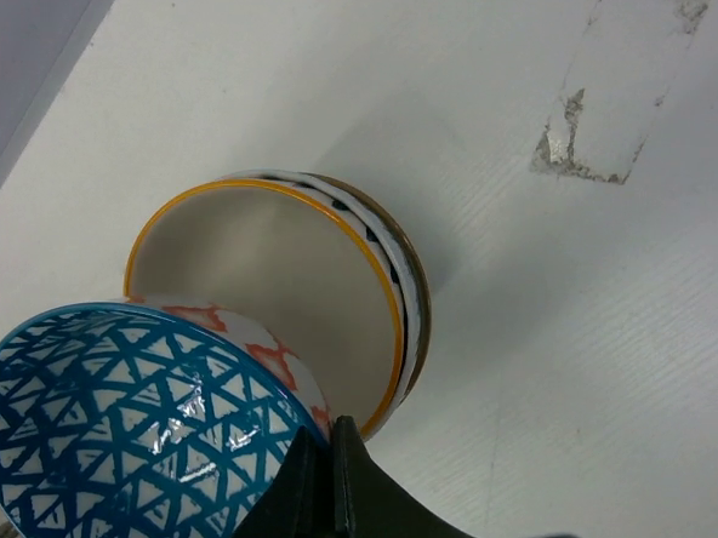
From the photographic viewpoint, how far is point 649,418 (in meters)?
0.209

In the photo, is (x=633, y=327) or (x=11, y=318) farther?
(x=11, y=318)

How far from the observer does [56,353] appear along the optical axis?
0.468 feet

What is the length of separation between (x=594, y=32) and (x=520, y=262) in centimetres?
10.4

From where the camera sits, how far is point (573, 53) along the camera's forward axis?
209mm

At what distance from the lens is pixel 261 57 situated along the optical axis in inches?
10.11

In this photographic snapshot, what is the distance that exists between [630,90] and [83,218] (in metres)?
0.313

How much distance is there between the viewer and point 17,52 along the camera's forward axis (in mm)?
302

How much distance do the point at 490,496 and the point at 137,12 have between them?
33.6 centimetres

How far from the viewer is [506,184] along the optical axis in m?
0.224

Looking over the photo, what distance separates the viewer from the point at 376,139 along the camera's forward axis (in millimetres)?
245

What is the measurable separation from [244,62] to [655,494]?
29.6 centimetres

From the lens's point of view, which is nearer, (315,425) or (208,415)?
(315,425)

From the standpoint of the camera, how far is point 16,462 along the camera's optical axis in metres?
0.140

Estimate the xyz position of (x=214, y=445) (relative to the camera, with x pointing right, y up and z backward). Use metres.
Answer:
(-0.049, -0.059, -0.158)

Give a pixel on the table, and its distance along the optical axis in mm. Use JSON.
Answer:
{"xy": [569, 347], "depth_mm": 218}

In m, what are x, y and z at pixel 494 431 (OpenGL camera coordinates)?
(0.067, -0.081, -0.233)

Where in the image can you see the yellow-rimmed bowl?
(272, 292)

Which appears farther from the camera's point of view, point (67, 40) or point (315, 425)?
point (67, 40)

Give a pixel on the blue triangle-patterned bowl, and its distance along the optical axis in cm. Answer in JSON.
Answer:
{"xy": [120, 438], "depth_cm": 15.4}
